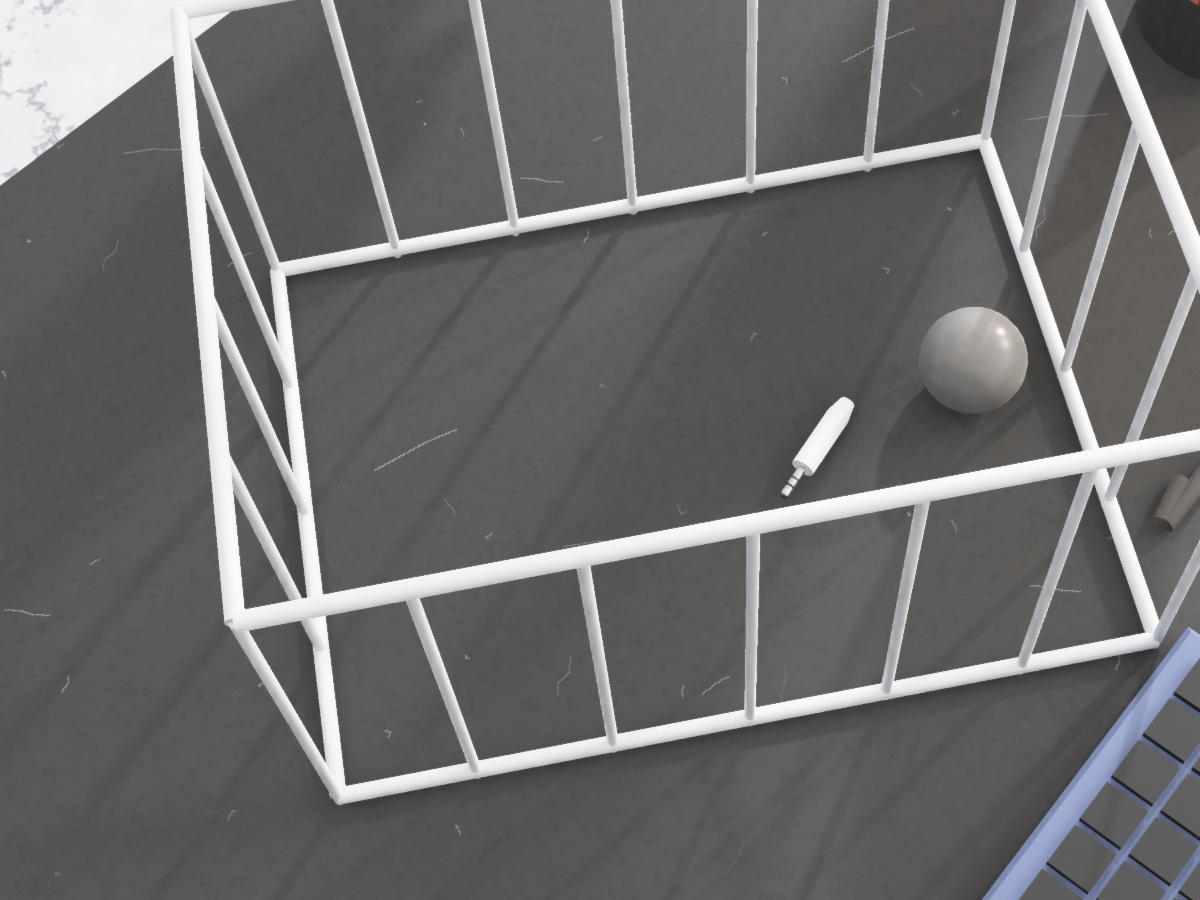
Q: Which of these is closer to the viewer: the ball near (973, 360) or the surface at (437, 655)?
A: the surface at (437, 655)
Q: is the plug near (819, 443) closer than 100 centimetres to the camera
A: yes
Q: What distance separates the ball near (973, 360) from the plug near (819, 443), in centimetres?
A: ~6 centimetres
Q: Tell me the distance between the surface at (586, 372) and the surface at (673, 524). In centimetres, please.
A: ~7 centimetres
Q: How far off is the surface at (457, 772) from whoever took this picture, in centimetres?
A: ~66 centimetres
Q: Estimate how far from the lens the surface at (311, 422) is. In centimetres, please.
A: ~74 centimetres
